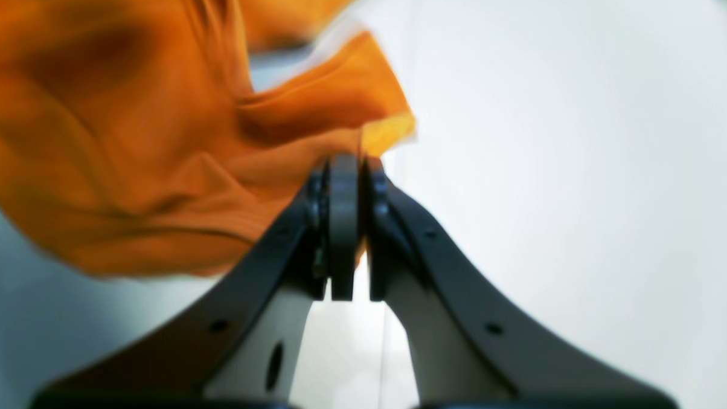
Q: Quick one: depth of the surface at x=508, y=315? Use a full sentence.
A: The camera is separated from the surface at x=508, y=315 by 6.0 cm.
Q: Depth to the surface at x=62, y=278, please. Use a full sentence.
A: The surface at x=62, y=278 has a depth from the camera of 21.1 cm.
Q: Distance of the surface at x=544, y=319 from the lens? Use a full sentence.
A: The depth of the surface at x=544, y=319 is 28.2 cm.
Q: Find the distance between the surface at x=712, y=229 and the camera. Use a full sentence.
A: In this image, the depth of the surface at x=712, y=229 is roughly 31.2 cm.
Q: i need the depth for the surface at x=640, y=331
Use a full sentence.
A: The distance from the camera to the surface at x=640, y=331 is 30.0 cm.
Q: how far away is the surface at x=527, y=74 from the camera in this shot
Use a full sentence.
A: The depth of the surface at x=527, y=74 is 27.3 cm.
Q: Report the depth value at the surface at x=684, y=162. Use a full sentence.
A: The surface at x=684, y=162 sits 30.4 cm from the camera.
